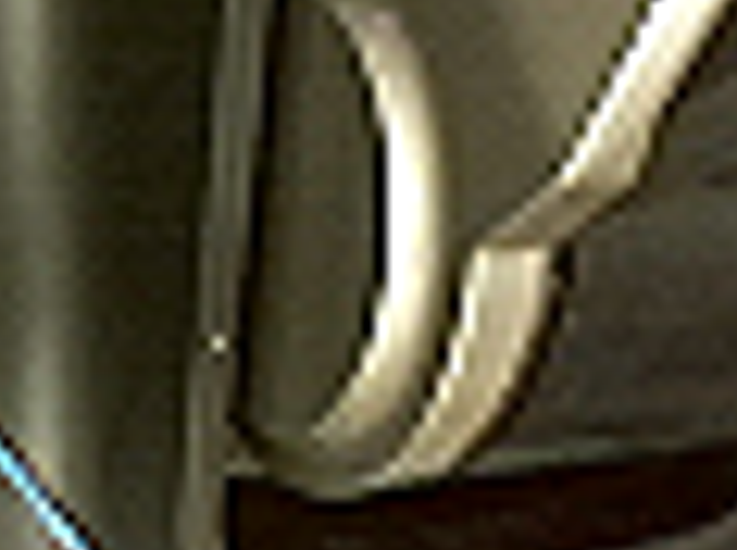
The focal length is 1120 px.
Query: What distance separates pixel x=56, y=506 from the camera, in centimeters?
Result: 26.4
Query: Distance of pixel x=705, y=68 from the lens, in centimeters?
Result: 18.7
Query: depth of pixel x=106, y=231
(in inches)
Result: 10.1
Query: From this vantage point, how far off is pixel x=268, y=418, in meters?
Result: 0.256
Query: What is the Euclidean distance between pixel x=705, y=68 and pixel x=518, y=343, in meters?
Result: 0.061
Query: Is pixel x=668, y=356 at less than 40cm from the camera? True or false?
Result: true
